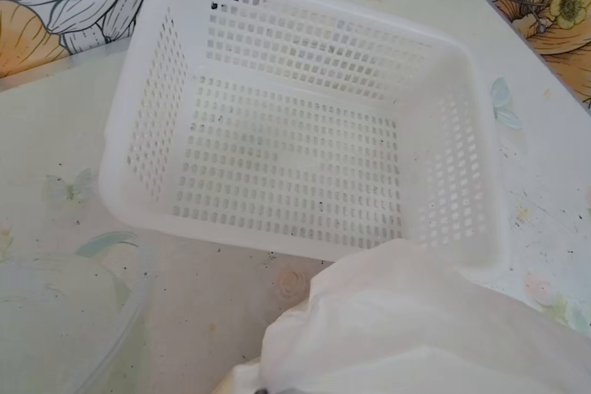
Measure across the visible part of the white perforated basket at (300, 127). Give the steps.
True span ≈ 35.4 cm
Opposite edges: (119, 84), (497, 158)
Apparent span = √((497 − 119)² + (158 − 84)²) = 385 px
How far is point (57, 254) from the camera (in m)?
0.341
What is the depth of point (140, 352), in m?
0.326
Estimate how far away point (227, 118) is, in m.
0.426
